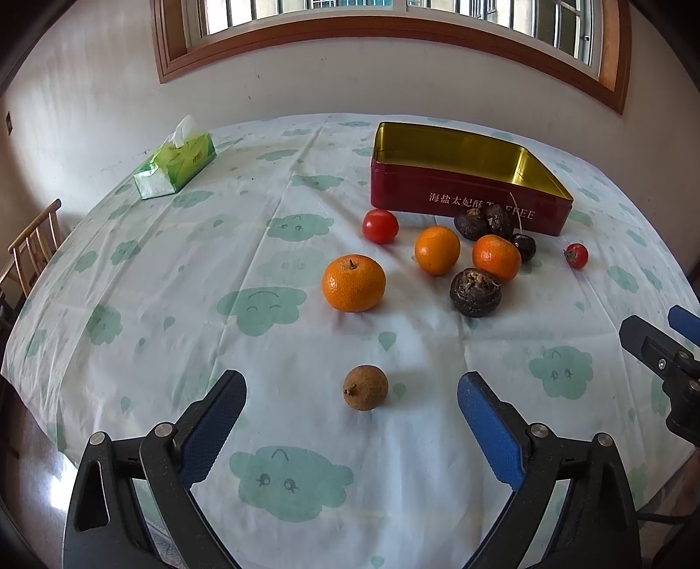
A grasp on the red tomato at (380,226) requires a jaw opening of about 3.0 centimeters.
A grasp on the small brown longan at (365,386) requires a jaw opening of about 2.4 centimeters.
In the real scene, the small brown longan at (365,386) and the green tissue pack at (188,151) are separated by 44.3 centimeters, point to point.
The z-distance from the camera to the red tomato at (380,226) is 21.7 centimeters.
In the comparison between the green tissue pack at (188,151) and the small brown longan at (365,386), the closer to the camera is the small brown longan.
